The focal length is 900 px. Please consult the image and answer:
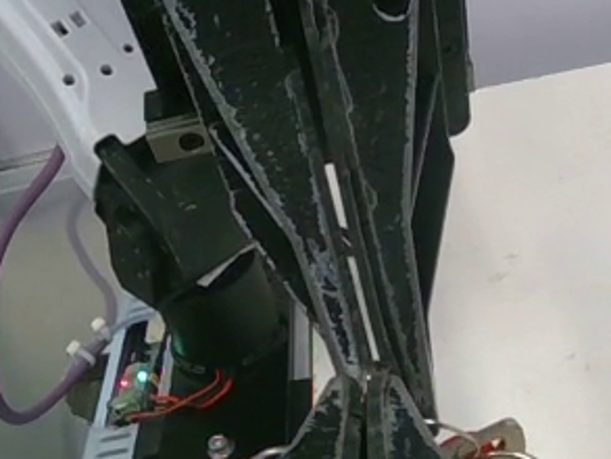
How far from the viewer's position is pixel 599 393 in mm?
431

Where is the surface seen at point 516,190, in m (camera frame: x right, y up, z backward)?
(0.140, 0.025, -0.589)

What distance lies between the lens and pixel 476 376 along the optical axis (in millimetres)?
463

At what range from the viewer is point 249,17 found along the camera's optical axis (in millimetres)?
152

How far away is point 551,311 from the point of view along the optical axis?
1.600 feet

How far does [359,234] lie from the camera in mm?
154

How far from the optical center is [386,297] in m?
0.155

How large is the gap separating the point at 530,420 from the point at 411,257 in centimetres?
30.1

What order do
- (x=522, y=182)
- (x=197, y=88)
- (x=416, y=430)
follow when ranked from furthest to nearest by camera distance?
(x=522, y=182) → (x=197, y=88) → (x=416, y=430)

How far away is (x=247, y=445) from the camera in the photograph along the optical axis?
1.508 ft

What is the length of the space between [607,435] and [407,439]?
1.096ft

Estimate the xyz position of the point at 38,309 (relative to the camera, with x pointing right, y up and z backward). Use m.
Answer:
(-0.176, -0.055, -0.612)

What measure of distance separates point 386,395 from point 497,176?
49.4 cm

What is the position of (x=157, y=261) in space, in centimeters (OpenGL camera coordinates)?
(-7.2, -1.7, -45.2)

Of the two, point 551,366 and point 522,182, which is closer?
point 551,366

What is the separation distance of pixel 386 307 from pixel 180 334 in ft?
1.149

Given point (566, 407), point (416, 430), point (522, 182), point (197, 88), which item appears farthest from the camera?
point (522, 182)

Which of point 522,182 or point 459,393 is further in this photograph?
point 522,182

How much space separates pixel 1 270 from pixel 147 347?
0.171 meters

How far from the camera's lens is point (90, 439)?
0.499 metres

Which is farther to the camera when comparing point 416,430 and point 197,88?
point 197,88

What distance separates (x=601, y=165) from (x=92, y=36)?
337 millimetres

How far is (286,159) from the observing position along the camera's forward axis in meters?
0.155
